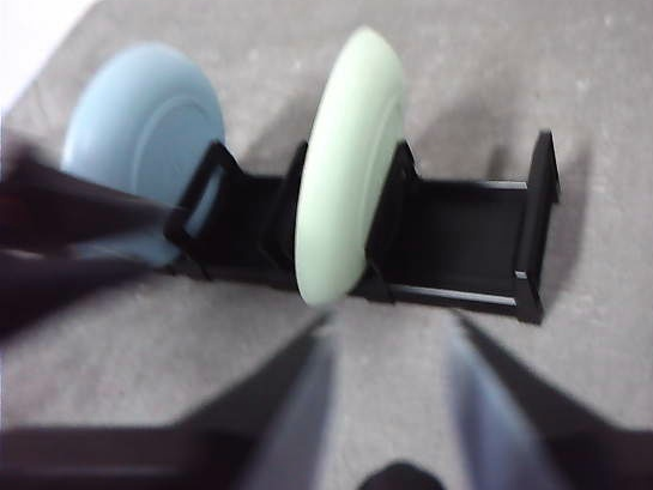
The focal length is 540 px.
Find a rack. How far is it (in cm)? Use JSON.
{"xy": [473, 235], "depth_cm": 44.5}
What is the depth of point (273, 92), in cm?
64.6
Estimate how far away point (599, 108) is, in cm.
47.7
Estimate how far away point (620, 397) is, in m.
0.352
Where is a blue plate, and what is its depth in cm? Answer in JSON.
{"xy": [138, 132], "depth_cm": 40.6}
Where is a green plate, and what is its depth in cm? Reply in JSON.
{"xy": [349, 168], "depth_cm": 30.7}
